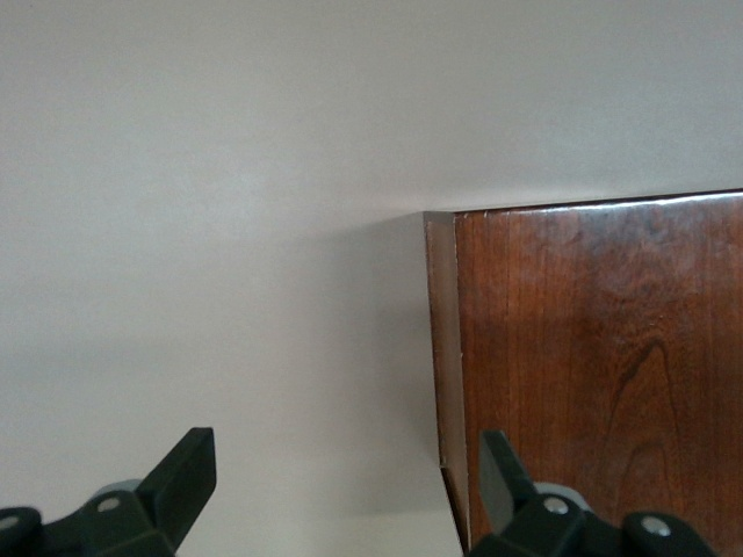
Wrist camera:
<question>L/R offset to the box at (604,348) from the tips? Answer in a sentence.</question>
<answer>The arm's lateral step to align the jaws with the box at (604,348) is 195 mm right.</answer>
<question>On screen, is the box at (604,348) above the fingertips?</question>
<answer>Yes.</answer>
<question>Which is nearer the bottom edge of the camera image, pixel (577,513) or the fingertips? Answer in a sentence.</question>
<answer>Pixel (577,513) is closer to the bottom edge than the fingertips.</answer>
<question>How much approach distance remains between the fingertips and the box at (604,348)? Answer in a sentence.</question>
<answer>Along the gripper's pointing direction, the box at (604,348) lies ahead of the fingertips by 198 mm.</answer>
